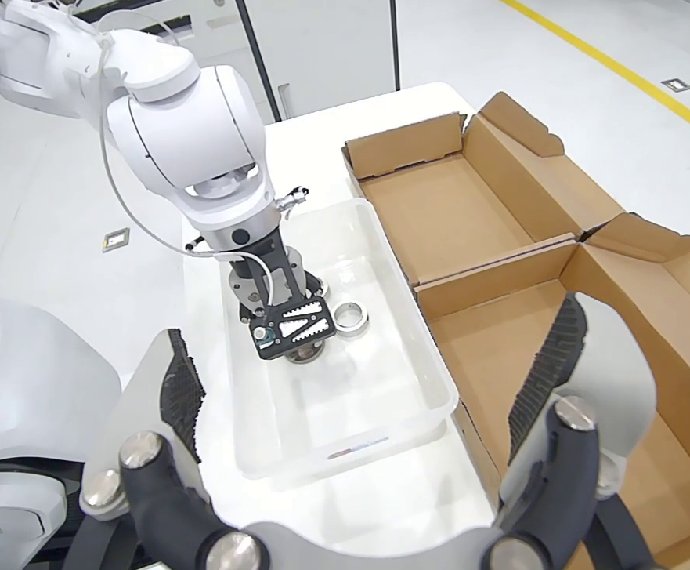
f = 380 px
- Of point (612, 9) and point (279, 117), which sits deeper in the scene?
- Point (612, 9)
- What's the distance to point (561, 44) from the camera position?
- 7.5 feet
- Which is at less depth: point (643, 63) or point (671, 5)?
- Point (643, 63)
